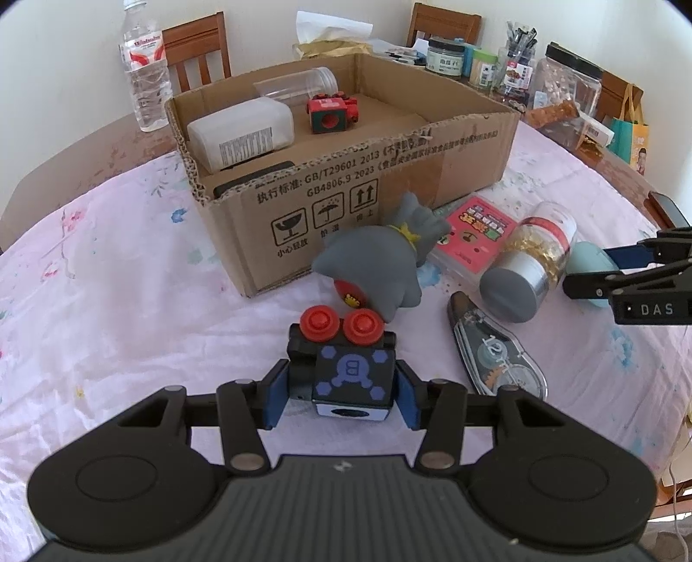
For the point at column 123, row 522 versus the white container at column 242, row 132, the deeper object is the white container at column 242, row 132.
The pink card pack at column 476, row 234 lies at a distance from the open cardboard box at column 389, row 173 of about 0.082 meters.
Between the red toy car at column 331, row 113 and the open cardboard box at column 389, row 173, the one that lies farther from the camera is the red toy car.
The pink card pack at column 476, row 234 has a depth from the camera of 0.214 meters.
